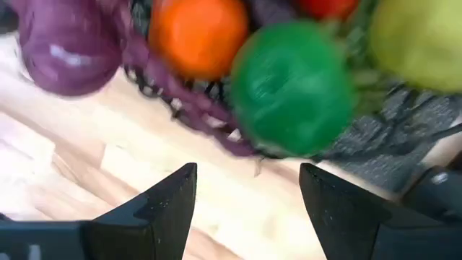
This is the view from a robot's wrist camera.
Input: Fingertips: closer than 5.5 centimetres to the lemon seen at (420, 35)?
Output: No.
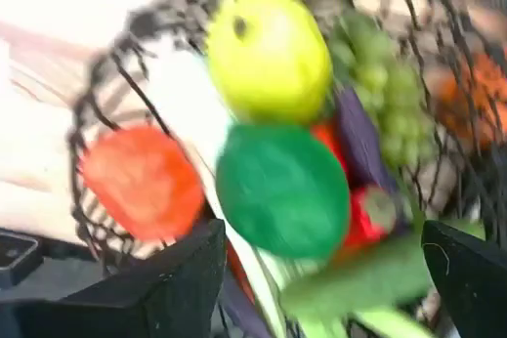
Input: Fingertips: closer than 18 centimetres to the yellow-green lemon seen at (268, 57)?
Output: Yes.
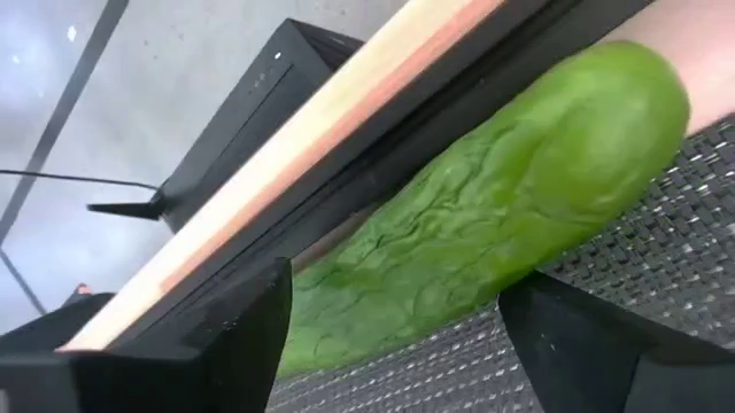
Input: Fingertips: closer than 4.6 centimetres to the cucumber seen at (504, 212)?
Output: Yes.
